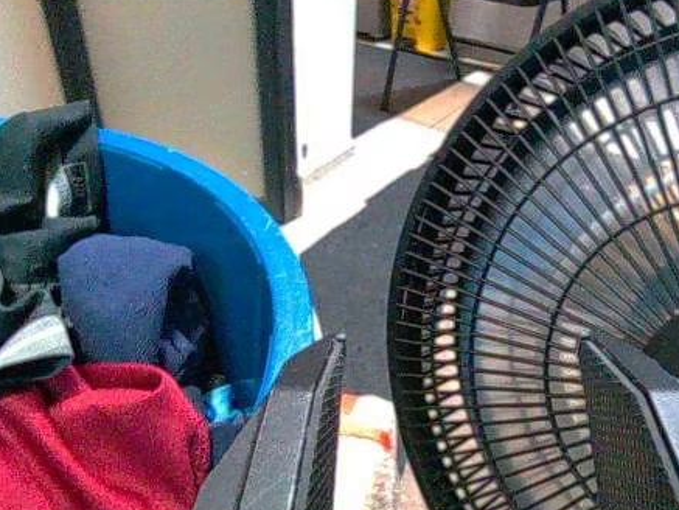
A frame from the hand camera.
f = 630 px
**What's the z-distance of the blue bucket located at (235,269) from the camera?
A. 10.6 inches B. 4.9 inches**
A

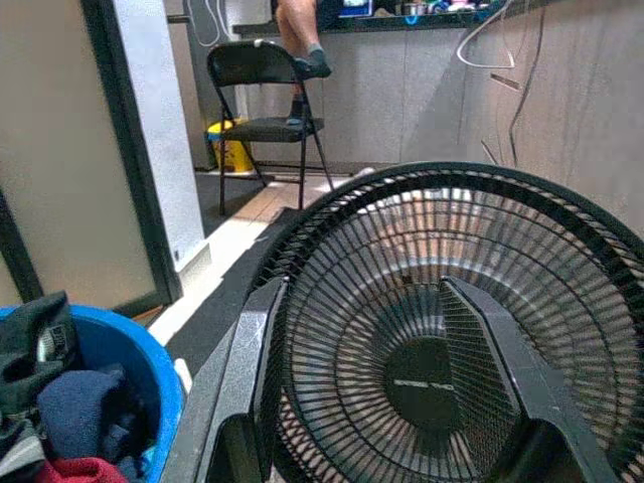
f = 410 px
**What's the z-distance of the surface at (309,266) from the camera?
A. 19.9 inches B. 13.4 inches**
B

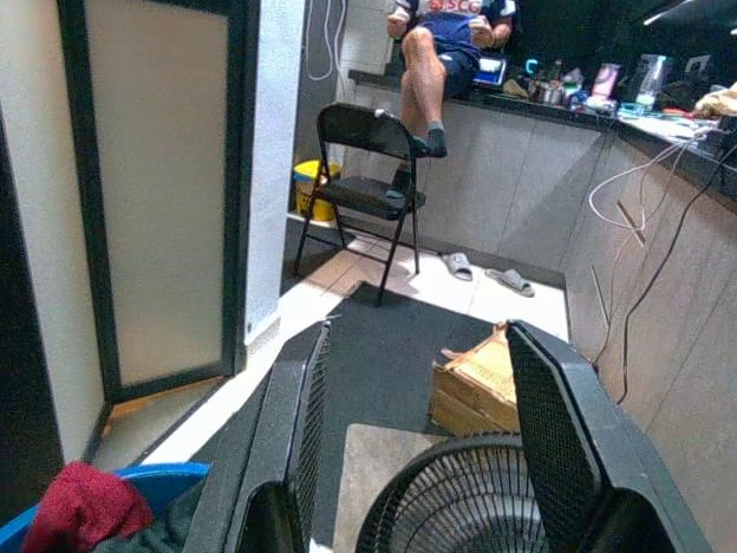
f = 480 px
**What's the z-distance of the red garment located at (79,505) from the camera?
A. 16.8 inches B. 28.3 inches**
A

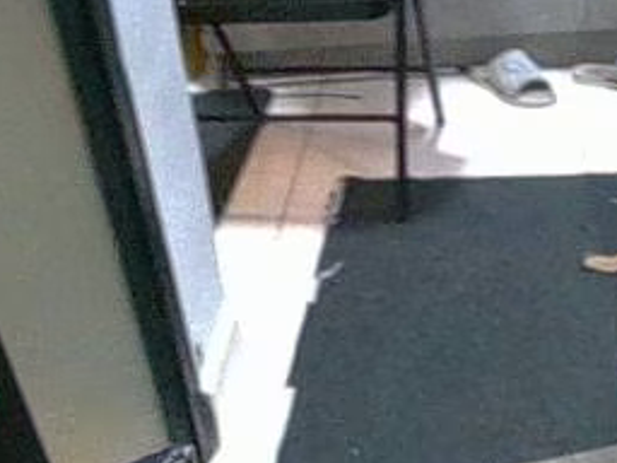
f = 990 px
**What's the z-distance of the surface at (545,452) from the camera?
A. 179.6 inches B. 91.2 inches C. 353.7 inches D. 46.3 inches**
D

